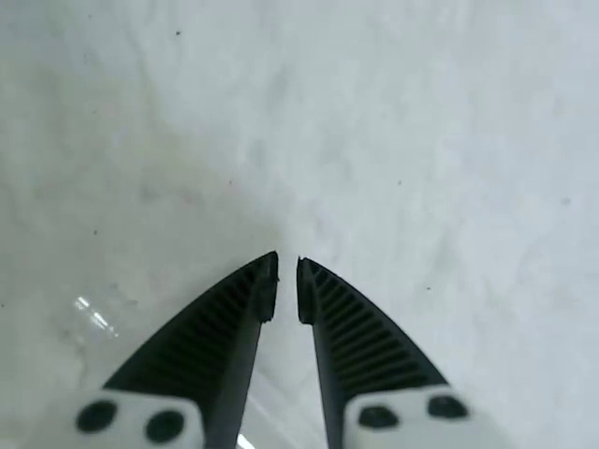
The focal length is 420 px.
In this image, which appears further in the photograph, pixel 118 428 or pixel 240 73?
pixel 240 73

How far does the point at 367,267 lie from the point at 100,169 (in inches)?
4.11

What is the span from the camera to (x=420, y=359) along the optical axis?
94 millimetres

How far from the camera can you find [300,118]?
0.513ft

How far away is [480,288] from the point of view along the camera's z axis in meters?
0.17

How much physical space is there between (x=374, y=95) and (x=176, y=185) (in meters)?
0.08

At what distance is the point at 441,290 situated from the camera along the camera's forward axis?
0.559ft

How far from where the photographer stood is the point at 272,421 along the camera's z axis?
0.17 m

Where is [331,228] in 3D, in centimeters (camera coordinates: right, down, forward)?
(1.4, 0.4, 16.2)

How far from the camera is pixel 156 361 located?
0.09 metres

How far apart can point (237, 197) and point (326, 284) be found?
5.3 cm

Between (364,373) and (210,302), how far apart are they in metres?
0.04

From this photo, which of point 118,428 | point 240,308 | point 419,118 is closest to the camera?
point 118,428

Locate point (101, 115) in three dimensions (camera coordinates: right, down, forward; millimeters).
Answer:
(-67, -36, 148)

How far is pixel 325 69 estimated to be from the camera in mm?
155

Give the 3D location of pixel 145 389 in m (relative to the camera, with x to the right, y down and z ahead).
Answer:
(-0.029, 0.033, 0.083)

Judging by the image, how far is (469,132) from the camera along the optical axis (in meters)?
0.16

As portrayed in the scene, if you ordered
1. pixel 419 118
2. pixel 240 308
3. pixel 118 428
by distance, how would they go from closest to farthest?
pixel 118 428 < pixel 240 308 < pixel 419 118

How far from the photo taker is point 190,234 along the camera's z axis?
15.6 cm

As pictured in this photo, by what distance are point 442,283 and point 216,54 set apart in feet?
0.40

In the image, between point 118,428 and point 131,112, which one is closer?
point 118,428

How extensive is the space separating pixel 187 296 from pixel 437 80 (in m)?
0.12

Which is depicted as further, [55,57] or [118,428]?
[55,57]
